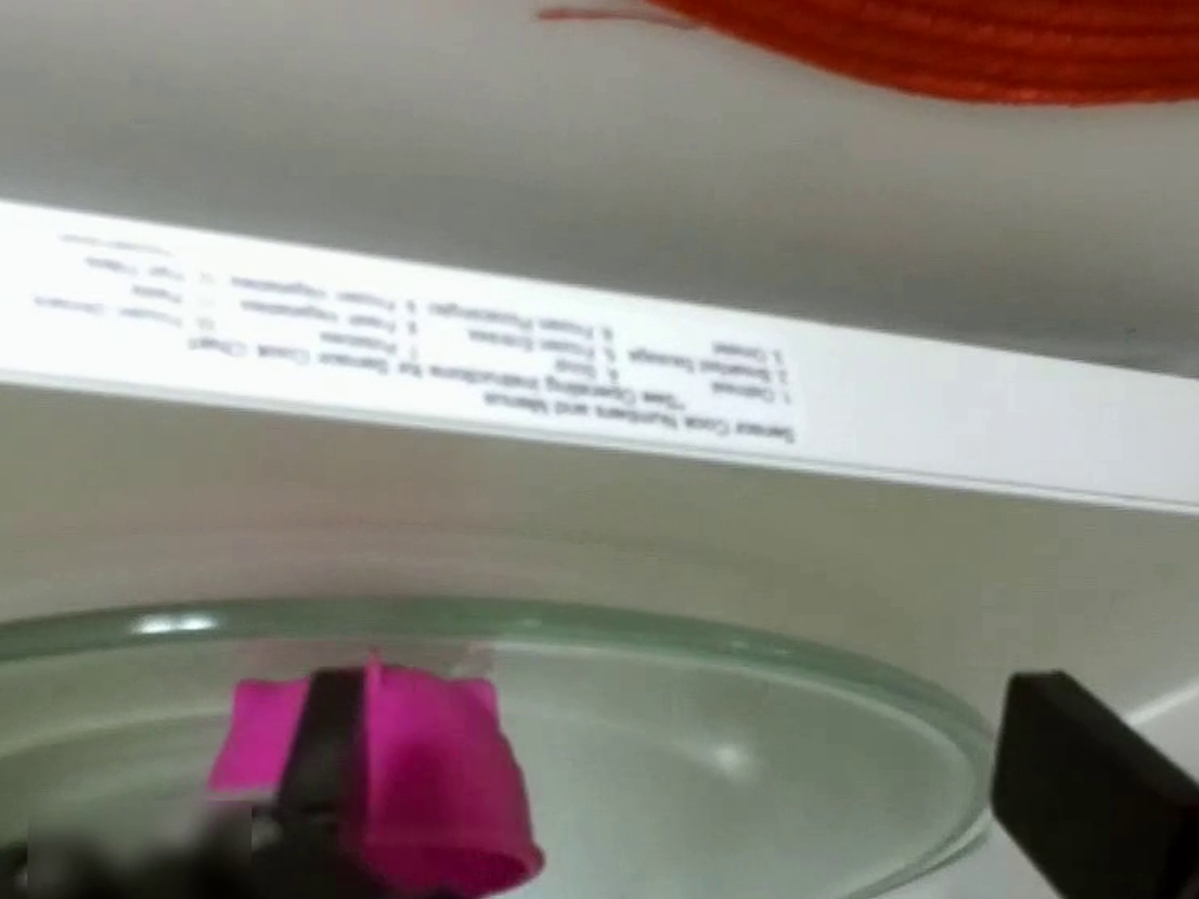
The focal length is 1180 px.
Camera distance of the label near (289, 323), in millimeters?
I'd estimate 177 mm.
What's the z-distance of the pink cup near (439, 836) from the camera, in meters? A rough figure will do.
That's 0.19 m.
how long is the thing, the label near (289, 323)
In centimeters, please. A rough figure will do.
Roughly 12 cm at its longest.
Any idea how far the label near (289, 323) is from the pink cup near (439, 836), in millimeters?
~82 mm
